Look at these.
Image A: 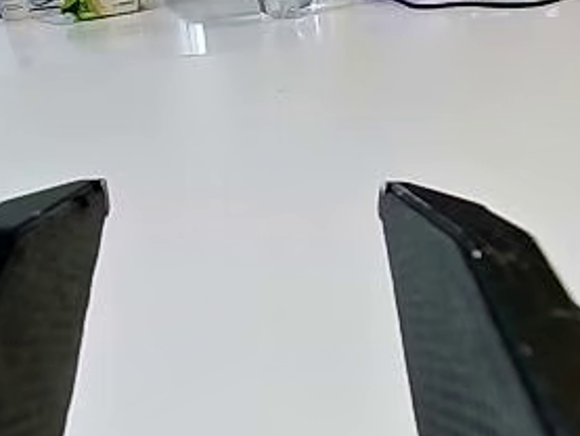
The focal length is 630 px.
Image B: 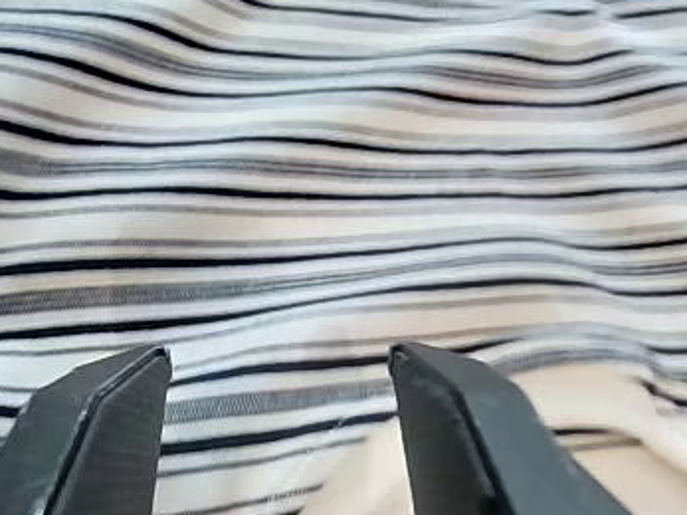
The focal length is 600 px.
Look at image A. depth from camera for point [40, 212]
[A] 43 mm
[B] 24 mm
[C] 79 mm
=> [C]
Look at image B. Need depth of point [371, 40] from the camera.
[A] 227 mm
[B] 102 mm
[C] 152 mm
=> [A]
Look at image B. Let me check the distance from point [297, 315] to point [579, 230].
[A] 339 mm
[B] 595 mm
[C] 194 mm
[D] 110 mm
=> [D]
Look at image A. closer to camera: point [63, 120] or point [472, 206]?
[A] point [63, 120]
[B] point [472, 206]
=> [B]
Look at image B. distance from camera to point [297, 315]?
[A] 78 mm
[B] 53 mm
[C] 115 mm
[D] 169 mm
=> [D]
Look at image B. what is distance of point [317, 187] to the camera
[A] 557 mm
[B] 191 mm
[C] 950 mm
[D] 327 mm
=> [B]
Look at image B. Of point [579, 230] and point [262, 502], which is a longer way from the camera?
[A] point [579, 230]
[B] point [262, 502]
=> [A]
